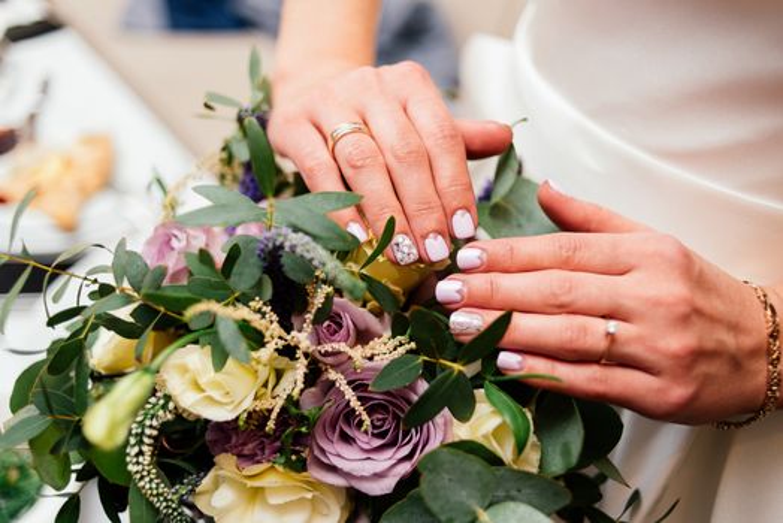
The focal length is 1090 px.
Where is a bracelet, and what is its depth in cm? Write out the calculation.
Location: (770, 365)
Edge pixels: (755, 422), (765, 292)
Span in pixels = sqrt((765 - 755)^2 + (422 - 292)^2) = 130 px
True span: about 7.0 cm
Depth = focal length * true span / span in pixels = 1090 * 7.0 / 130 = 58.7 cm
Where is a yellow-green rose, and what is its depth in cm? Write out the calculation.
Location: (220, 384)
Edge pixels: (162, 381), (289, 378)
Span in pixels = sqrt((289 - 162)^2 + (381 - 378)^2) = 127 px
True span: about 5.5 cm
Depth = focal length * true span / span in pixels = 1090 * 5.5 / 127 = 47.2 cm
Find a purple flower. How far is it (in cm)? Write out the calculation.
Location: (375, 444)
Edge pixels: (308, 459), (444, 411)
Span in pixels = sqrt((444 - 308)^2 + (459 - 411)^2) = 144 px
True span: about 6.3 cm
Depth = focal length * true span / span in pixels = 1090 * 6.3 / 144 = 47.7 cm
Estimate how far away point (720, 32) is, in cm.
66.8
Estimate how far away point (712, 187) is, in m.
0.695
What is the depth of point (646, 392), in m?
0.532
